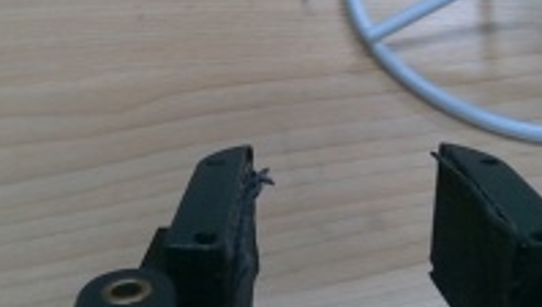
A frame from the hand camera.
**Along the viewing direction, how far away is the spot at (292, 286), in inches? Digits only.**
6.3

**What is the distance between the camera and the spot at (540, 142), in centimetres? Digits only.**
19.8

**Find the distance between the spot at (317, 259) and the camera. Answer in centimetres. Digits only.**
16.5

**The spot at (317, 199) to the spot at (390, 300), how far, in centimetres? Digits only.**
3.7

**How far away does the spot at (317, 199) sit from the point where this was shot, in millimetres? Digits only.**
178

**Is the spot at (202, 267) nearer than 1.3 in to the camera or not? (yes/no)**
no

